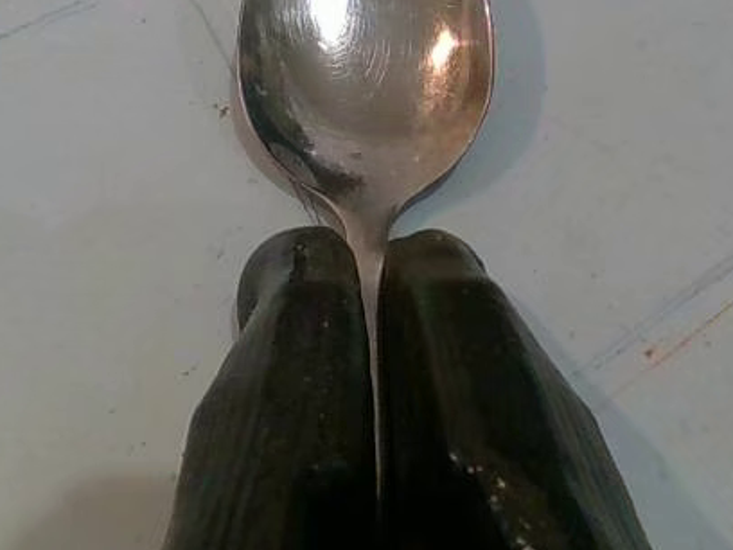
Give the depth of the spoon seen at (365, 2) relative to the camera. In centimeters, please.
11.3
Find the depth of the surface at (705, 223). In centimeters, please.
11.8
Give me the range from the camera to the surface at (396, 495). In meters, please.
0.074
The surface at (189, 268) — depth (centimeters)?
10.8
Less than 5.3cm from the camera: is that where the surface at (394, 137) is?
No
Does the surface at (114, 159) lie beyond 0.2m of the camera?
No
